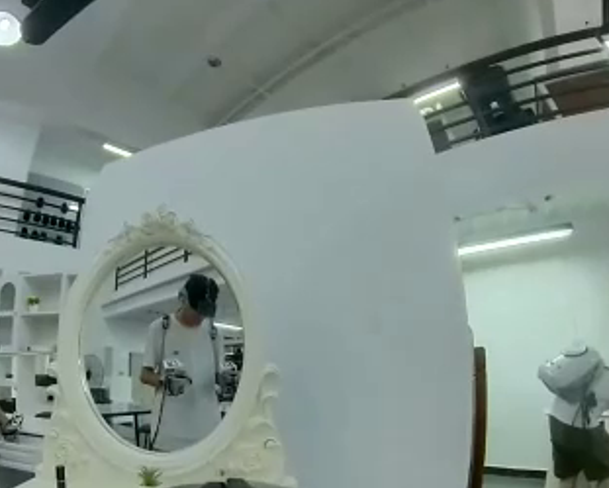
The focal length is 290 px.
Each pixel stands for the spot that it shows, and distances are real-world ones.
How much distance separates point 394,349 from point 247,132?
1129mm

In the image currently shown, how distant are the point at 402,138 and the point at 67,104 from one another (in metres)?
4.752

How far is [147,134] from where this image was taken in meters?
4.583

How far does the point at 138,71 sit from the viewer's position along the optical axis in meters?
3.844

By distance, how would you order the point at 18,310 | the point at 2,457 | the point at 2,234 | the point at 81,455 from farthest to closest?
the point at 2,234
the point at 18,310
the point at 2,457
the point at 81,455

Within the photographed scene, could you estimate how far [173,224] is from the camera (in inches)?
28.82

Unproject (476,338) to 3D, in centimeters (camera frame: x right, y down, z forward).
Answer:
(184.6, 86.5, 294.4)

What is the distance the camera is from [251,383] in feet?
2.119

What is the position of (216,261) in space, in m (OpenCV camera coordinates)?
(-0.223, 0.039, 0.741)

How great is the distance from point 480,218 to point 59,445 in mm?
3413

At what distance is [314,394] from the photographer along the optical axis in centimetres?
80.8

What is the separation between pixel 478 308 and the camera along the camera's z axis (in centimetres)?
305.3

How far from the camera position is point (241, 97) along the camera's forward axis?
16.041 feet

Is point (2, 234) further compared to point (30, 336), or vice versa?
point (2, 234)

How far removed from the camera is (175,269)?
77.7 cm

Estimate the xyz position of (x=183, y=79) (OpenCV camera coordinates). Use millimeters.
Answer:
(-1677, -2613, 4261)

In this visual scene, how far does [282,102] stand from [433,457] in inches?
210.22

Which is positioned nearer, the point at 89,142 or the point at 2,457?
the point at 2,457

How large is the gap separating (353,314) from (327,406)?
281 mm

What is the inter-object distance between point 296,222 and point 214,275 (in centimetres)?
39.9

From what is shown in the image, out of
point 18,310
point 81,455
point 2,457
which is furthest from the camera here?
point 18,310

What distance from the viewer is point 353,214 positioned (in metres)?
0.997
